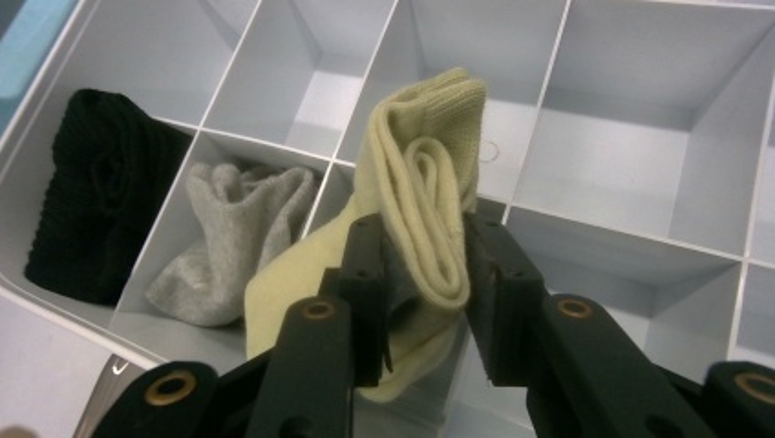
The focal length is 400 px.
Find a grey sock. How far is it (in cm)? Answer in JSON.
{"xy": [227, 243], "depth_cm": 13.1}
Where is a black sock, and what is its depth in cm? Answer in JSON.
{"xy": [94, 203], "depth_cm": 15.6}
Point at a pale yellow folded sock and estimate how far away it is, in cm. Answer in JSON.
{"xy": [430, 208], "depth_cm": 9.1}
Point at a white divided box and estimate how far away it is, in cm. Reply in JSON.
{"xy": [642, 137], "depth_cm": 16.8}
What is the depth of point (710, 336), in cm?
10.7
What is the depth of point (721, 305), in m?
0.106
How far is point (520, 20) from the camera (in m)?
0.150
